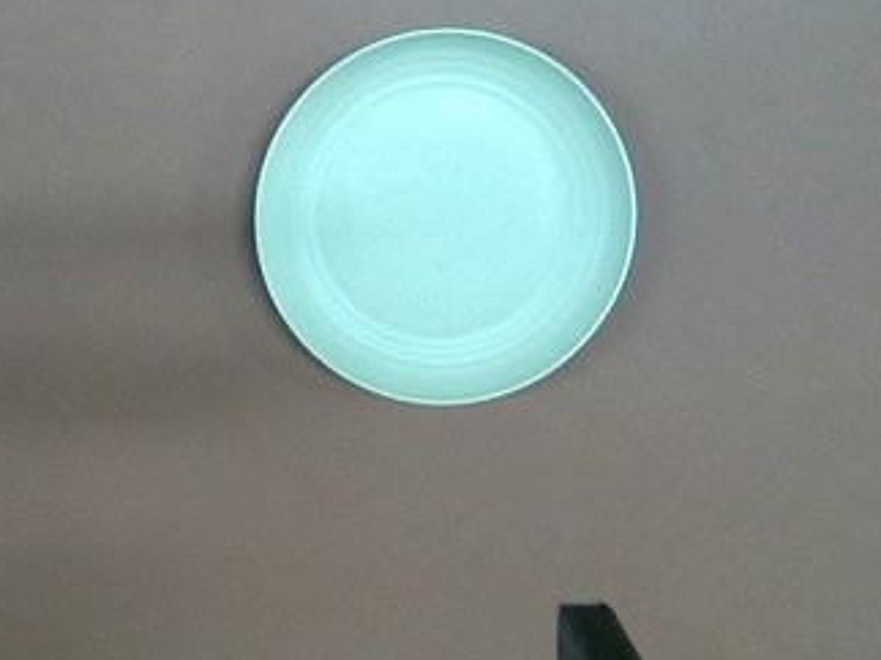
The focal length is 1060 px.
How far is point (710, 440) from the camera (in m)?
0.658
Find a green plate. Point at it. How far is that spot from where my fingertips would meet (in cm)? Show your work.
Where the fingertips would meet: pixel (248, 625), depth ≈ 16.4 cm
Green plate: pixel (445, 214), depth ≈ 63.4 cm
Forward = object depth - fingertip depth = 63.4 - 16.4 = 47.0 cm
Right of the fingertips ≈ 8.8 cm
Down from the fingertips ≈ -7.6 cm
Straight-line distance = √(forward² + right² + down²) = √(47.0² + 8.8² + (-7.6)²) = 48.4 cm
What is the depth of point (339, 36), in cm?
62.7
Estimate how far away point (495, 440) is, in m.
0.665
